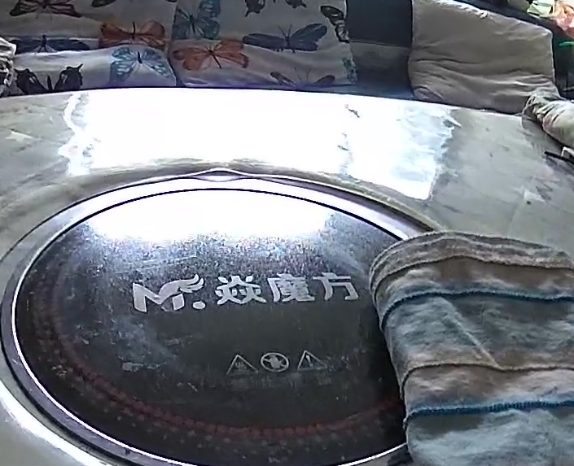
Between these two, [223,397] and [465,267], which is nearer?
[223,397]

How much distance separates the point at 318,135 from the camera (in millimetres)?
504

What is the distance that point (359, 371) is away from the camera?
0.850ft

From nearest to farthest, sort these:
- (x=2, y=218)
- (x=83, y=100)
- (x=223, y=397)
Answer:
1. (x=223, y=397)
2. (x=2, y=218)
3. (x=83, y=100)

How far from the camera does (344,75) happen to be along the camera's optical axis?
1972 mm

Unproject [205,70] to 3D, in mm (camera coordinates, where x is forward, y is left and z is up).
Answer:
(1780, 240, 501)

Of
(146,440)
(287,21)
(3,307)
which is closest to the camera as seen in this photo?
(146,440)

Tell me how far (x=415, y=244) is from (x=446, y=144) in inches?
11.01

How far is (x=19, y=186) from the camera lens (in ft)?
1.216

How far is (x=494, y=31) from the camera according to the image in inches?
80.77

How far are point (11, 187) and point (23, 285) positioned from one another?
4.51 inches

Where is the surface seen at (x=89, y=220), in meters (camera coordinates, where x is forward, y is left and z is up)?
(0.343, 0.115, 0.011)

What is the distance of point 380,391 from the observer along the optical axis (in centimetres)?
24.9

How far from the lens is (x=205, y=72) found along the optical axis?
1777 mm

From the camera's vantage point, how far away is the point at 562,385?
22.8 centimetres

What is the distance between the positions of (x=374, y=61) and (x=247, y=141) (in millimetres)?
1744

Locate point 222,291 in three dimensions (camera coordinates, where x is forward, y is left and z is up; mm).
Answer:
(298, 32, -29)

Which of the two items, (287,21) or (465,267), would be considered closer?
(465,267)

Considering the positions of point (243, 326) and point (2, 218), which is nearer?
point (243, 326)

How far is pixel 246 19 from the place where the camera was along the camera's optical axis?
1847 millimetres

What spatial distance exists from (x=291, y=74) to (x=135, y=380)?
1.748 m

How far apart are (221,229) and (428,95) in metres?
1.786

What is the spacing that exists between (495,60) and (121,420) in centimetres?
213.5
